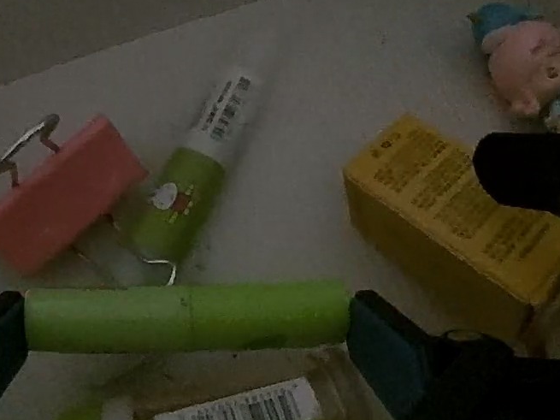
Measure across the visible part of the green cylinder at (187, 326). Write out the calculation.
Actual size ≈ 1.4 cm
Edge pixels: (186, 287), (188, 351)
Size in pixels = √((188 - 186)² + (351 - 287)²) = 64 px
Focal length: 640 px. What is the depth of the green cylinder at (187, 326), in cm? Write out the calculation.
Depth = focal length × actual size / size in pixels = 640 × 1.4 / 64 = 14.0 cm
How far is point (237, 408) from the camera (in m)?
0.142
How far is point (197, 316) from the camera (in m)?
0.135
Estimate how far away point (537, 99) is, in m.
0.198
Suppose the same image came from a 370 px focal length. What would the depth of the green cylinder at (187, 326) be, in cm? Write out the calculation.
Depth = focal length × actual size / size in pixels = 370 × 1.4 / 64 = 8.1 cm
